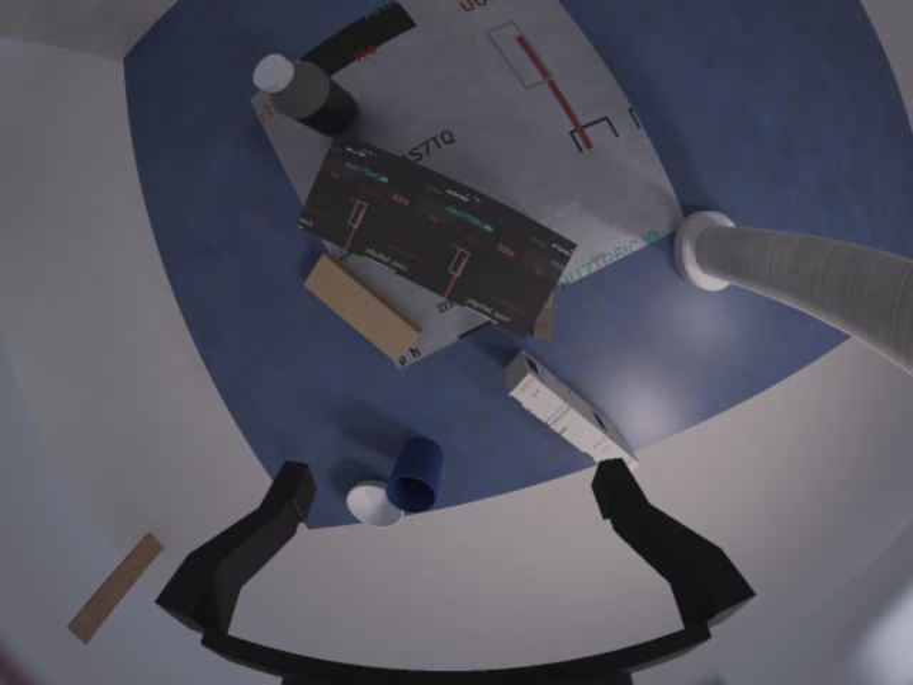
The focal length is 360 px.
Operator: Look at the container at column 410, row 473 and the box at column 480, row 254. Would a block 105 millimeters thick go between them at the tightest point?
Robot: Yes
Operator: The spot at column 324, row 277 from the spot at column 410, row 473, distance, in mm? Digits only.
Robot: 229
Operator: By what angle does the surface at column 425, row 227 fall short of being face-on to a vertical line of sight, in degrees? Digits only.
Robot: 0
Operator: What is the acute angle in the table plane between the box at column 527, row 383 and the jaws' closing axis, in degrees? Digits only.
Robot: 39
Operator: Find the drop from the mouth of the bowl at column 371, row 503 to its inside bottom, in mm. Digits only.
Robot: 28
